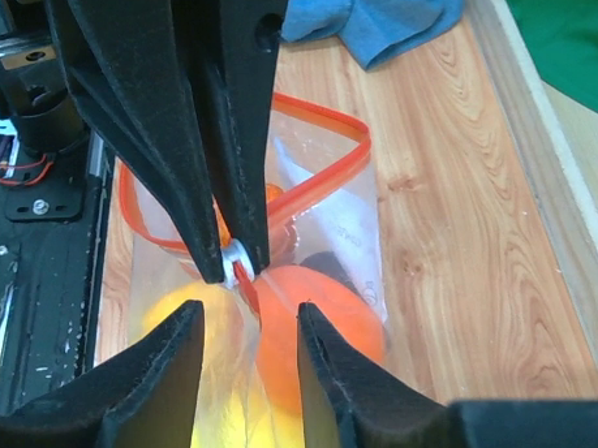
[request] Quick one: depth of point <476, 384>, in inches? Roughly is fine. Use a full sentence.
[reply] Point <476, 384> sits 16 in from the camera.
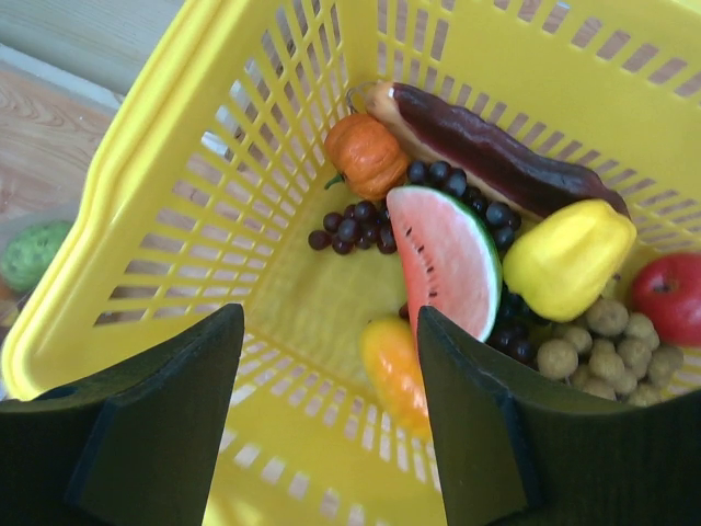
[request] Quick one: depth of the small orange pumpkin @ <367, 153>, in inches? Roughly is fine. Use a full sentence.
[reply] The small orange pumpkin @ <367, 153> sits 14 in from the camera.
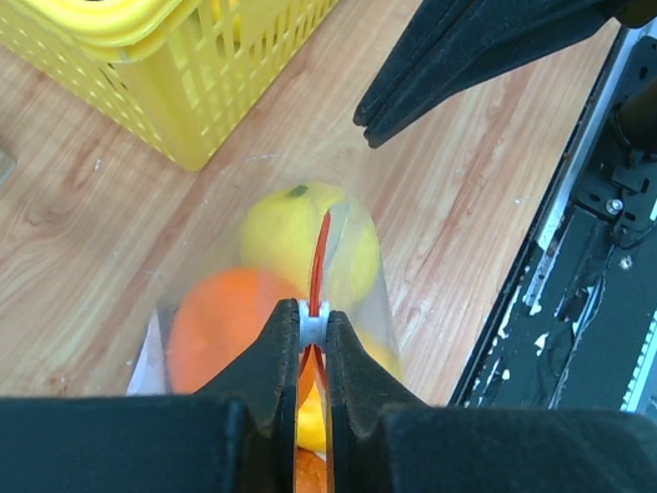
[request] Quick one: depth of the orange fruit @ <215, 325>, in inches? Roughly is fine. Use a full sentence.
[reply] The orange fruit @ <215, 325> sits 9 in from the camera.
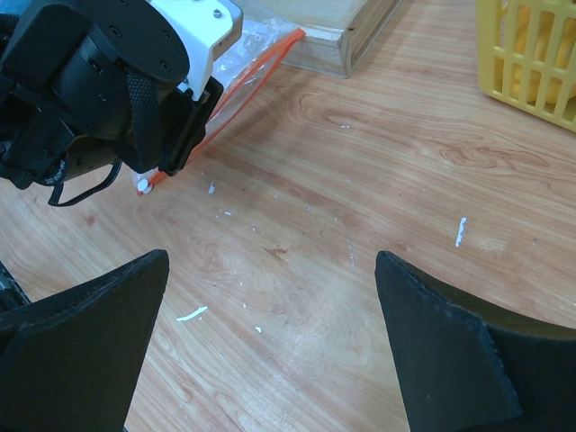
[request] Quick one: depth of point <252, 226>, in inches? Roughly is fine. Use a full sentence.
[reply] Point <252, 226> sits 14 in from the camera.
